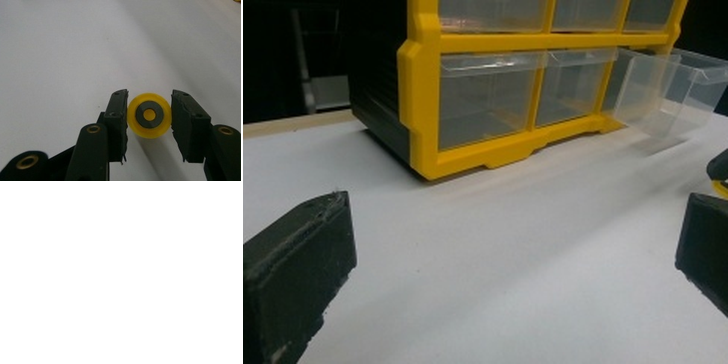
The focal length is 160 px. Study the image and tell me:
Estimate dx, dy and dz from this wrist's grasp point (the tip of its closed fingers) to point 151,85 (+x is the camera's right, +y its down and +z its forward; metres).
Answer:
(0.010, -0.011, 0.032)

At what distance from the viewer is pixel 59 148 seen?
130 millimetres

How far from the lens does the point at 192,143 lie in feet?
0.225

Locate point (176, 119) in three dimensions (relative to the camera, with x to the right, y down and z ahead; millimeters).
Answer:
(29, 15, 82)

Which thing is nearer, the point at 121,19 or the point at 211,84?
the point at 211,84

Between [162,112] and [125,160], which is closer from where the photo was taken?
[162,112]

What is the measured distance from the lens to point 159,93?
0.139 metres

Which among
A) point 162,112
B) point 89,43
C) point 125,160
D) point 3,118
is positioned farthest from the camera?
point 89,43

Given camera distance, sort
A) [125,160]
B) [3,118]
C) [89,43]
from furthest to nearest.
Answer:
[89,43] > [3,118] > [125,160]

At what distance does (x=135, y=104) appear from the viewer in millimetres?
89

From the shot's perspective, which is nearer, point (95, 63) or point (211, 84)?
point (211, 84)

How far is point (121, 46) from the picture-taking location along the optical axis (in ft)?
0.538

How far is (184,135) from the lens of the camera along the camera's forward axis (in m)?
0.073

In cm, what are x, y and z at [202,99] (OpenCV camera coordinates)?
(7.0, 0.7, 13.3)

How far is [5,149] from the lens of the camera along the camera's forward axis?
134 millimetres

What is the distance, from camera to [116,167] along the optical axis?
4.71 inches

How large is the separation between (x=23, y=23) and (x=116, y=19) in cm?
10.4

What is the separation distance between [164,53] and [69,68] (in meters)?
0.092

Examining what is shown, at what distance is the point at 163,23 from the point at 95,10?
0.255 ft

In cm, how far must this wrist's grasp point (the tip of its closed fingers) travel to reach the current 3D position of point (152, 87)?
3.4

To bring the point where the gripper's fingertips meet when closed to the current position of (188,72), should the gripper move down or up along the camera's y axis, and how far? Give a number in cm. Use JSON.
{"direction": "up", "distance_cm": 2.3}

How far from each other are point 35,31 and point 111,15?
8.4cm

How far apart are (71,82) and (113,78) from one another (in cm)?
3.9

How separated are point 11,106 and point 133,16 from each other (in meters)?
0.148

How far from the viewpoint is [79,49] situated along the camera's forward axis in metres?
0.167

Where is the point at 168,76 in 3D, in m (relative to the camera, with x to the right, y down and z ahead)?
(0.043, -0.013, 0.145)

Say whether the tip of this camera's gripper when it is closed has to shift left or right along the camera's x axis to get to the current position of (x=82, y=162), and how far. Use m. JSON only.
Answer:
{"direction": "left", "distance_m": 0.029}
